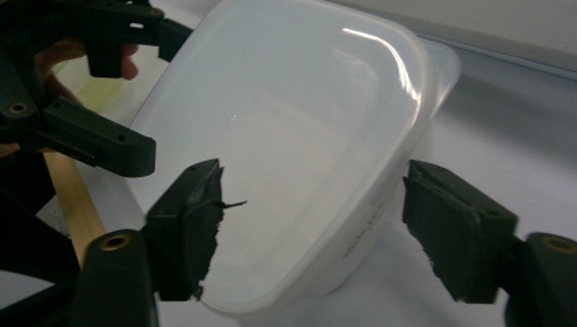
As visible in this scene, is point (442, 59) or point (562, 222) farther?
point (442, 59)

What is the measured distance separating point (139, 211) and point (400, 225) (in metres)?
0.178

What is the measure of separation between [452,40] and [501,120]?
5.6cm

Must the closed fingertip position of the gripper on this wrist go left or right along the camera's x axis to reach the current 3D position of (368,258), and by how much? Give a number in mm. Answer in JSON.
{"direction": "right", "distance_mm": 30}

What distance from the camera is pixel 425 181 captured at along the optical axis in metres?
0.086

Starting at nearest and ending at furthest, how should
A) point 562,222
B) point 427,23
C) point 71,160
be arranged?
point 562,222 → point 427,23 → point 71,160

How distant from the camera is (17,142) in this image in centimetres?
13.0

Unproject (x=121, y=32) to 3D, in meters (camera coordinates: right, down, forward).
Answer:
(-0.103, -0.081, 0.183)

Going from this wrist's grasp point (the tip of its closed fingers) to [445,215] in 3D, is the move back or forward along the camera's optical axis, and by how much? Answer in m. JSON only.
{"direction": "back", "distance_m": 0.036}

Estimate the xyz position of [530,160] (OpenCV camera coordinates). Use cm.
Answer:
(11.2, -0.1, 13.6)

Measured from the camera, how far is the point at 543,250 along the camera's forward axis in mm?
61

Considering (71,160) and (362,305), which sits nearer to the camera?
(362,305)

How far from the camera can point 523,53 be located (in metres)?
0.149

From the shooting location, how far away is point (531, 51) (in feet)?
0.478

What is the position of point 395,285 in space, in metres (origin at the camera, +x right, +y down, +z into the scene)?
(0.049, 0.056, 0.135)

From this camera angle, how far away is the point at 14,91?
0.128 metres

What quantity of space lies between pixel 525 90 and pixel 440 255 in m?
0.124

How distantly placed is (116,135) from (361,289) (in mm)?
133

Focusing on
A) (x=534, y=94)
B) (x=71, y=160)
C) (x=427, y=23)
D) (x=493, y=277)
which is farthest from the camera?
(x=71, y=160)

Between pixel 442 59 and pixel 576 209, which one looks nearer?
pixel 576 209

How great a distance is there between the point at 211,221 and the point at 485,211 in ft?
0.236

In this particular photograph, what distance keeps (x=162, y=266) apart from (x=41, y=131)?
0.349ft

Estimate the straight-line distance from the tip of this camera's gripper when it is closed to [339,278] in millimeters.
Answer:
60

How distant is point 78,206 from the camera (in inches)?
9.82

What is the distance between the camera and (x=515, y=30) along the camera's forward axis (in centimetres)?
15.0

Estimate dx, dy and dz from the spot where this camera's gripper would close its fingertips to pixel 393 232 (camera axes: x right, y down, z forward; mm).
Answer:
(43, 27, 33)

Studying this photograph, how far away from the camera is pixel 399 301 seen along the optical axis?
131mm
